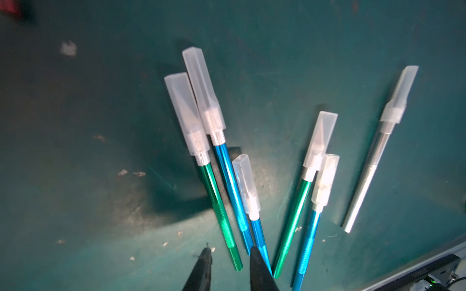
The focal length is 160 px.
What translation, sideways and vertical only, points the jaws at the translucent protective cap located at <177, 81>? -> left by 28 mm, up by 81 mm
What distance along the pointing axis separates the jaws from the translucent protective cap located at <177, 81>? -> 31 mm
